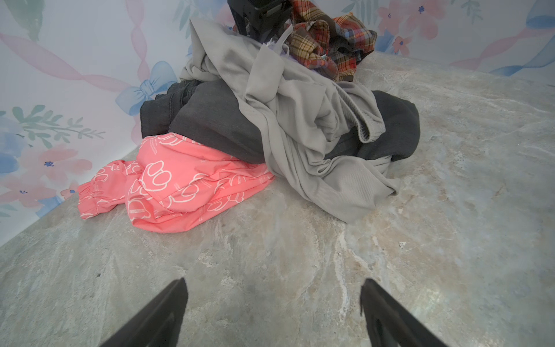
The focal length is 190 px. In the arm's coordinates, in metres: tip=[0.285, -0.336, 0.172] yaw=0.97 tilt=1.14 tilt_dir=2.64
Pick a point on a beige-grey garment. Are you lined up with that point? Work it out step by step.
Beige-grey garment: pixel (303, 110)
Where the gripper would land, going straight down: (303, 317)
Offset right in the picture ≈ 0.033 m
Offset up in the picture ≈ 0.205 m
Picture right, in the arm's axes = (cos(yaw), sin(yaw)) = (cos(0.97), sin(0.97)) = (0.565, 0.825)
Picture up, in the arm's axes = (-sin(yaw), cos(yaw)) = (-0.825, 0.565)
Move = offset right × picture right + offset up × picture up = 0.033 × (0.565, 0.825) + 0.205 × (-0.825, 0.565) = (-0.150, 0.143) m
New position = tip + move = (0.285, -0.336) + (-0.150, 0.143) = (0.135, -0.193) m
Length of the move = √((-0.150)² + 0.143²) = 0.207 m
Lined up (within 0.02 m)? 0.207 ≥ 0.02, so no
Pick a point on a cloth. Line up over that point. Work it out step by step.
Cloth: pixel (183, 181)
Where the gripper would land, going straight down: (303, 317)
Offset right in the picture ≈ -0.142 m
Offset up in the picture ≈ 0.147 m
Picture right, in the arm's axes = (cos(yaw), sin(yaw)) = (cos(0.97), sin(0.97)) = (0.565, 0.825)
Picture up, in the arm's axes = (-sin(yaw), cos(yaw)) = (-0.825, 0.565)
Move = offset right × picture right + offset up × picture up = -0.142 × (0.565, 0.825) + 0.147 × (-0.825, 0.565) = (-0.202, -0.034) m
New position = tip + move = (0.285, -0.336) + (-0.202, -0.034) = (0.083, -0.370) m
Length of the move = √((-0.202)² + (-0.034)²) = 0.205 m
Already lined up (within 0.02 m)? 0.205 ≥ 0.02, so no
